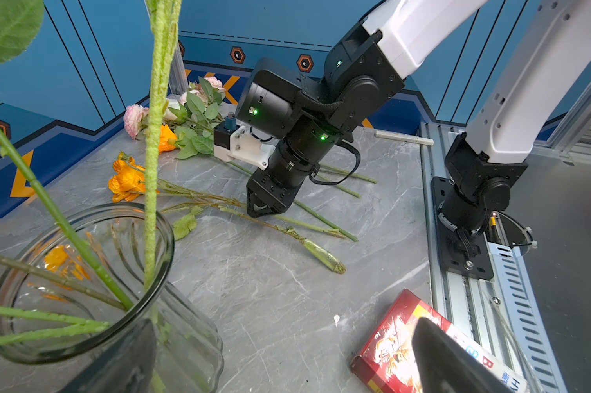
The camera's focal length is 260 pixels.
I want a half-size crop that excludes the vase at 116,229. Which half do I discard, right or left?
left

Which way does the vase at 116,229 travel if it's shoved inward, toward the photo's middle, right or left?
right

